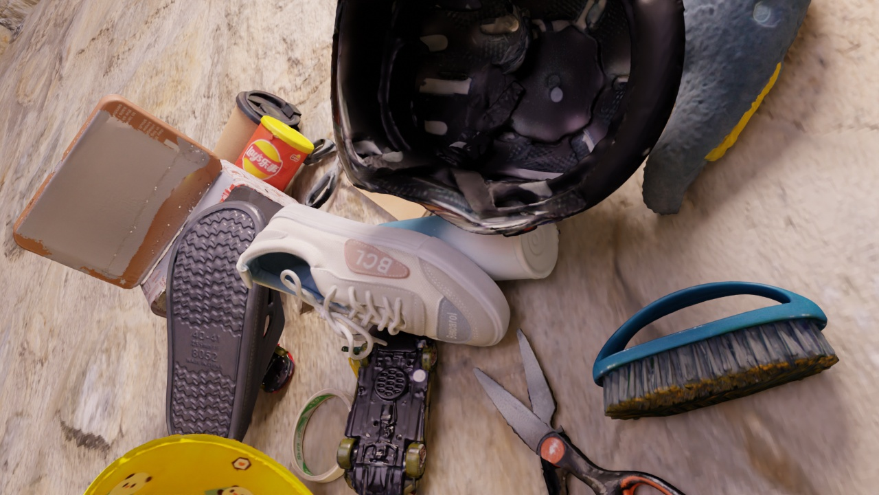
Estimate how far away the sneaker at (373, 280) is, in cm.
52.5
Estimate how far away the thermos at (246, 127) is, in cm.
85.5
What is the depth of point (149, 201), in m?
0.639
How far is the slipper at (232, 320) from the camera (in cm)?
65.6
